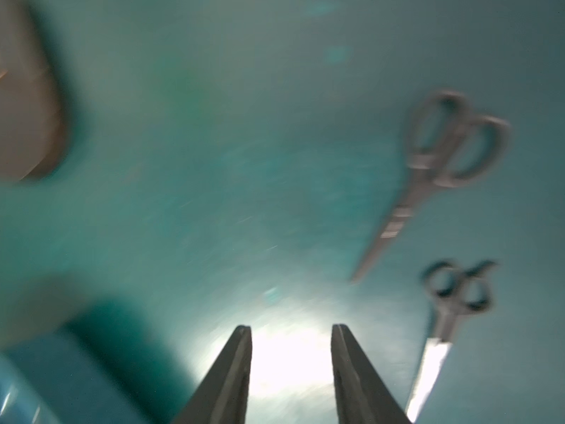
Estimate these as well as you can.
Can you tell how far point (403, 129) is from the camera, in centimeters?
Maybe 21.5 centimeters.
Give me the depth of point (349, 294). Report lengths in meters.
Maybe 0.223 meters.
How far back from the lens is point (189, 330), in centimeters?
It's roughly 24.3 centimeters from the lens.
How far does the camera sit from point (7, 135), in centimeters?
Depth: 25.1 centimeters.
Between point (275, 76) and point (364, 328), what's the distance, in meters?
My estimate is 0.238 meters.
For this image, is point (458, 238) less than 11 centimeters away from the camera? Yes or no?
no
